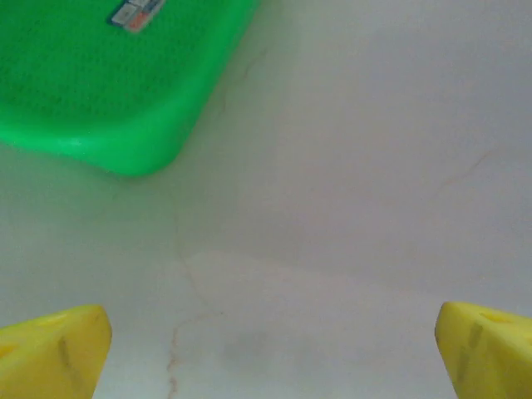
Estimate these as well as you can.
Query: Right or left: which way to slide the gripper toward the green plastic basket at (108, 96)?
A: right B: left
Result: B
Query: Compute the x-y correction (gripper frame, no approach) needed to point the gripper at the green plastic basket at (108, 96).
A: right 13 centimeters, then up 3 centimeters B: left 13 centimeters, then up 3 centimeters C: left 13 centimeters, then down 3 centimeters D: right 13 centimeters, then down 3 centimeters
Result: B
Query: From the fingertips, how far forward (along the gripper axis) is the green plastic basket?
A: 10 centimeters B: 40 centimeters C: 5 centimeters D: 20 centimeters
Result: D
